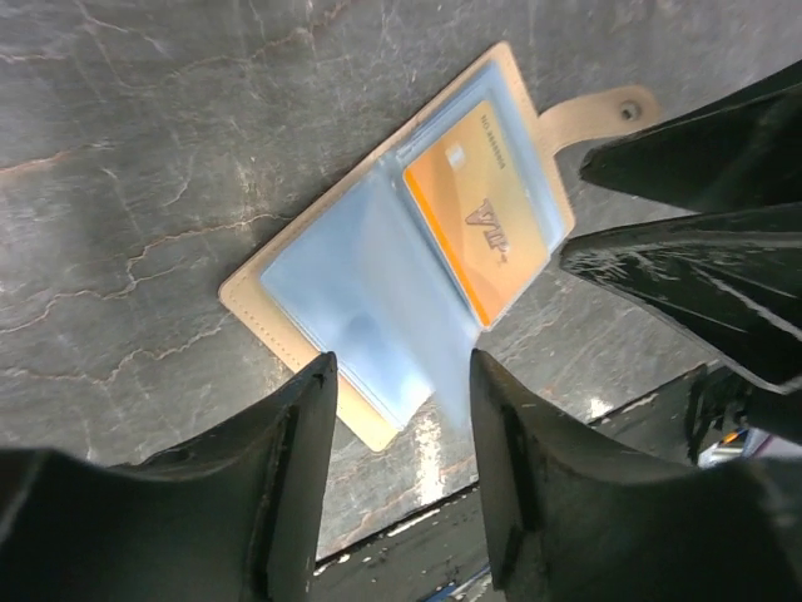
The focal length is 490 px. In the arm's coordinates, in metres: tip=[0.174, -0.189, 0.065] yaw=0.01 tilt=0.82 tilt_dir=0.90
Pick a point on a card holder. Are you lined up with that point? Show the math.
Card holder: at (410, 257)
Going straight down, the gripper lands at: (325, 322)
Error right in the image ≈ 0.038 m
Error up in the image ≈ 0.022 m
Image right, in the arm's axes = (cos(yaw), sin(yaw)) = (cos(0.01), sin(0.01)) = (1.000, 0.010)
Image up, in the arm's axes = (-sin(yaw), cos(yaw)) = (-0.010, 1.000)
Move = error right × image right + error up × image up = 0.038 × (1.000, 0.010) + 0.022 × (-0.010, 1.000) = (0.038, 0.022) m
Target = tip + move = (0.174, -0.189) + (0.038, 0.022) = (0.212, -0.167) m
Distance to move = √(0.038² + 0.022²) = 0.044 m
Lined up (within 0.02 m)? 0.044 ≥ 0.02, so no
